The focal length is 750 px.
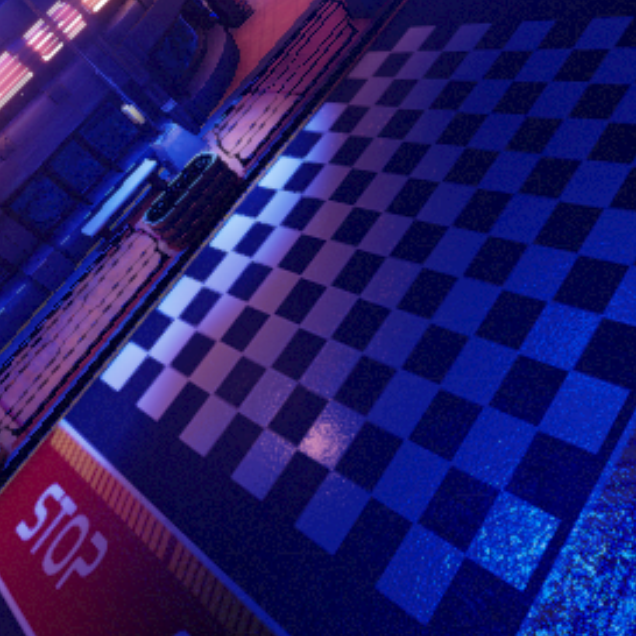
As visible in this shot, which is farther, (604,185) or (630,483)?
(604,185)

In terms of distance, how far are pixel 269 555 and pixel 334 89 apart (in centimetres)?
1175

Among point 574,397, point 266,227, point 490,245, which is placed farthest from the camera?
point 266,227

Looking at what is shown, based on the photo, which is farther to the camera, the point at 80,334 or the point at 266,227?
the point at 80,334

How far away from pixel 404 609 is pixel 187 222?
10.8m

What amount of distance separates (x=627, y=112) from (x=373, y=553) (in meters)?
8.11

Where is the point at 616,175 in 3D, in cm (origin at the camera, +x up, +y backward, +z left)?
(227, -1116, -478)

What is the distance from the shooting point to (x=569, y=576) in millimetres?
8287

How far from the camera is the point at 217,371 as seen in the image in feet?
47.7

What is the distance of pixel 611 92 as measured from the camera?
40.4 feet

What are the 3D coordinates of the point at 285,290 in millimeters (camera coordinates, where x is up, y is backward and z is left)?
(589, -14766, 525)

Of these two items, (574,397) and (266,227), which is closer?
(574,397)

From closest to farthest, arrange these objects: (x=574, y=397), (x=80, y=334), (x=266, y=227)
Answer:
(x=574, y=397), (x=266, y=227), (x=80, y=334)

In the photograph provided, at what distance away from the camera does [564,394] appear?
958 centimetres

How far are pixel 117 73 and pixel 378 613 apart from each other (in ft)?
50.6

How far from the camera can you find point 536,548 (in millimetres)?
8707

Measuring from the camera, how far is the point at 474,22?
16465 millimetres

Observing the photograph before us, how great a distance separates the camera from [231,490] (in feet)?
40.9

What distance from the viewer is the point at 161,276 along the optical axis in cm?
1760

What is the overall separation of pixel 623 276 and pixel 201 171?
1074cm

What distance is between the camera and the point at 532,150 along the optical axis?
12.7 metres

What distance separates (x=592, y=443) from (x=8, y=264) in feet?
52.7

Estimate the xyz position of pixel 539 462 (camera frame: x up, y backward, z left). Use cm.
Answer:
(-181, -929, -285)
